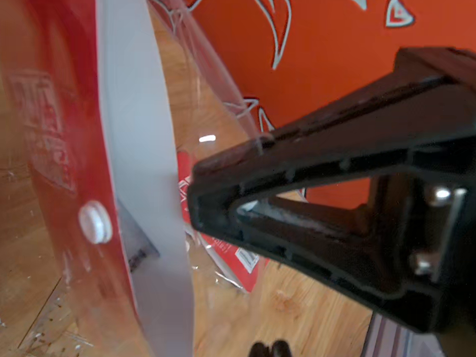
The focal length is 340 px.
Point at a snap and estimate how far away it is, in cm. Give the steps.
Position in the image: (94, 222)
Edges: (88, 202), (102, 243)
Apparent span = √((102 − 88)² + (243 − 202)²) = 43 px
Physical span ≈ 1.1 cm
Depth = focal length × physical span ÷ apparent span = 340 × 1.1 ÷ 43 = 8.7 cm
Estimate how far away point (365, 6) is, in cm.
47.4
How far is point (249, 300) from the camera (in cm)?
36.3
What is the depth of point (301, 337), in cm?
38.0
